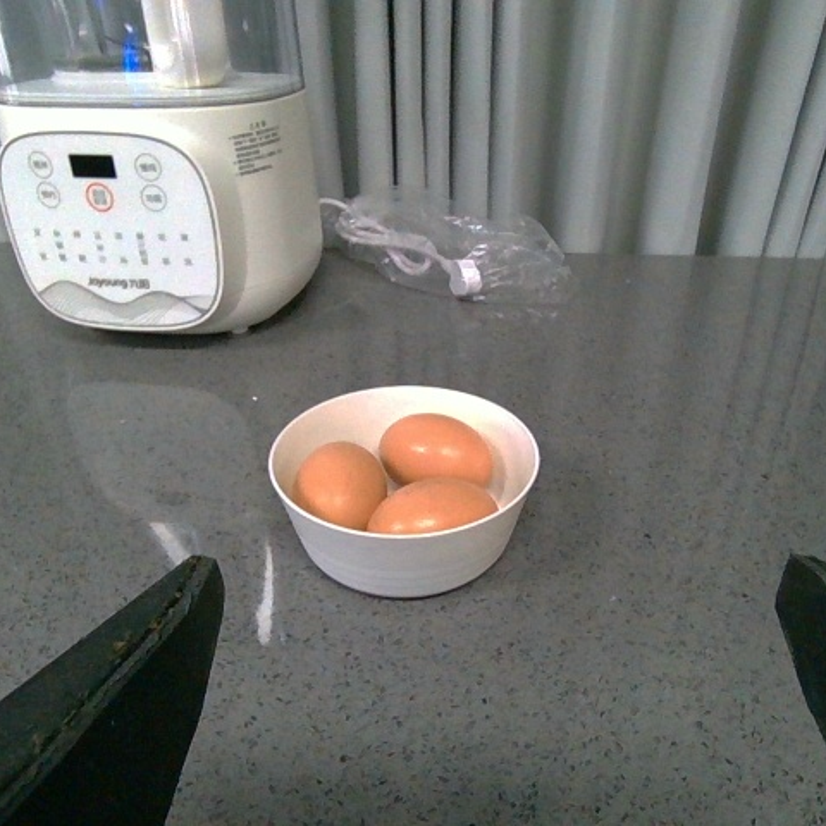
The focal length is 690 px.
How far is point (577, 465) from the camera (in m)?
0.38
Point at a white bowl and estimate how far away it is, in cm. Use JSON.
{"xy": [374, 563], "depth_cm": 27.0}
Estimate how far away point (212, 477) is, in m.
0.37
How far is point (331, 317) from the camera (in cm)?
55.8
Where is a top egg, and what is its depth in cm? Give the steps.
Pixel: (427, 446)
Edges: (379, 448), (489, 450)
Size in pixels = √((489 - 379)² + (450 - 448)²) = 110 px
Actual size ≈ 5.3 cm
Distance from the camera = focal length · actual size / size in pixels = 690 · 5.3 / 110 = 33.2 cm
